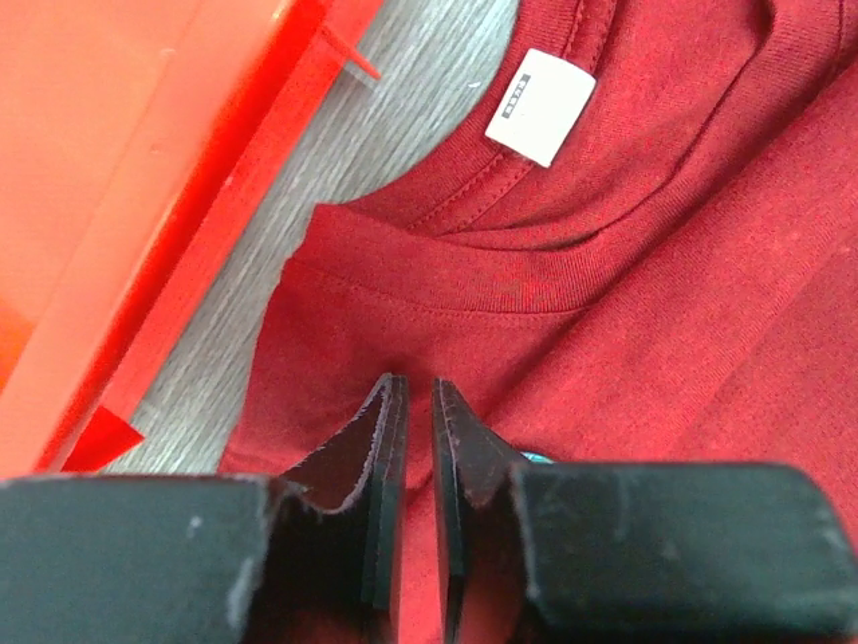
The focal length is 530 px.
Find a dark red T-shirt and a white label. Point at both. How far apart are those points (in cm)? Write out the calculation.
Dark red T-shirt: at (638, 301), depth ≈ 14.9 cm
White label: at (546, 97), depth ≈ 14.0 cm
Gap in the image plane ≈ 6.1 cm
Depth gap = 14.9 - 14.0 = 0.9 cm
Distance = √(gap in the image plane² + depth gap²) = √(6.1² + 0.9²) = 6.2 cm
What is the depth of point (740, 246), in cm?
14.0
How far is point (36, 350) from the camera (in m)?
0.102
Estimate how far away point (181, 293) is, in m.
0.162
